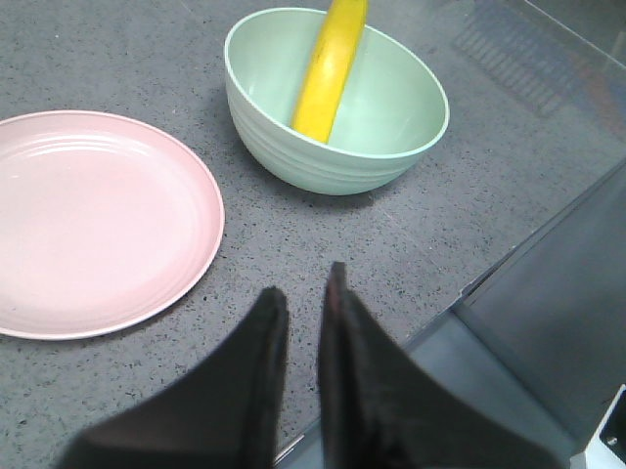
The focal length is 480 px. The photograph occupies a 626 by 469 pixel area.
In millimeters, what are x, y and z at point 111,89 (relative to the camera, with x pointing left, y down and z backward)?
(193, -118, -460)

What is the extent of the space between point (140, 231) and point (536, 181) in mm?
434

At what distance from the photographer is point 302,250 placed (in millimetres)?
399

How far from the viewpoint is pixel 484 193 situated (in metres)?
0.51

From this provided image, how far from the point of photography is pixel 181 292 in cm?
32.2

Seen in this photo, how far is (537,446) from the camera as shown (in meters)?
0.06

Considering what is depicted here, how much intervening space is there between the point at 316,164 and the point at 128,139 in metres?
0.17

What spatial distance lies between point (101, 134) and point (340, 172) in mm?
203

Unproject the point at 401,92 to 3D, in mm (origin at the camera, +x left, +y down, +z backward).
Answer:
(-86, -118, -470)

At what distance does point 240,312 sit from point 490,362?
1.12 m

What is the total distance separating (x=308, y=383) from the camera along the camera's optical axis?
32.9 centimetres

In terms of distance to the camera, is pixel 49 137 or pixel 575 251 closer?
pixel 49 137

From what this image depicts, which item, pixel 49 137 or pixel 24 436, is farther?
pixel 49 137

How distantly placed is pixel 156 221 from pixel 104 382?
126 mm

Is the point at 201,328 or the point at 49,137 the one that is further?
the point at 49,137

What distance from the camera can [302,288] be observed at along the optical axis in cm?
37.6

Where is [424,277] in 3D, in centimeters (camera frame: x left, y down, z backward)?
(-9.7, 5.7, -41.7)

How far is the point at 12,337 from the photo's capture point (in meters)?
0.30

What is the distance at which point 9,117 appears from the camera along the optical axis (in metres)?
0.40

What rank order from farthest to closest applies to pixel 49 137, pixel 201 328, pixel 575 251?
pixel 575 251
pixel 49 137
pixel 201 328

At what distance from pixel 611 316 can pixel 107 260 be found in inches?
42.08

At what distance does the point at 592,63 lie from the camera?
818mm

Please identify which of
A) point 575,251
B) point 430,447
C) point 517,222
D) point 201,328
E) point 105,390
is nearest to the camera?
point 430,447
